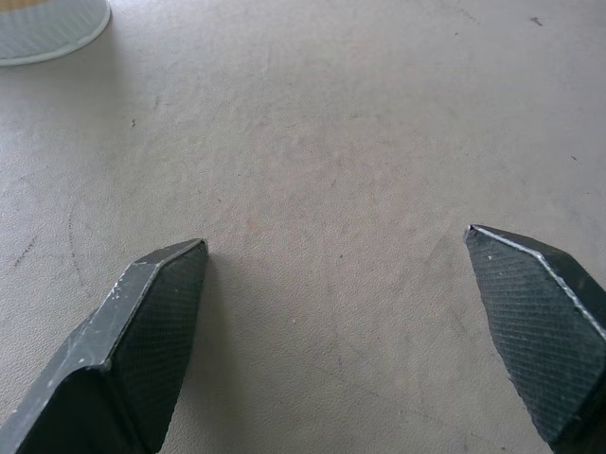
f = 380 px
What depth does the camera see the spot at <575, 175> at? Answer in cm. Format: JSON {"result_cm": 13.1}
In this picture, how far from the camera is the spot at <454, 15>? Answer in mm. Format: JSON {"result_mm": 183}
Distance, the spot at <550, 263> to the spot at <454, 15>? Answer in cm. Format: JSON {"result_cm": 16.3}
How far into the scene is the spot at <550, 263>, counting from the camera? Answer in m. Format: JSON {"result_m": 0.069}
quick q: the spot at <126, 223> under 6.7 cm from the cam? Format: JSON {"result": false}
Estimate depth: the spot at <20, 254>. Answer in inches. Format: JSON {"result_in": 3.9}
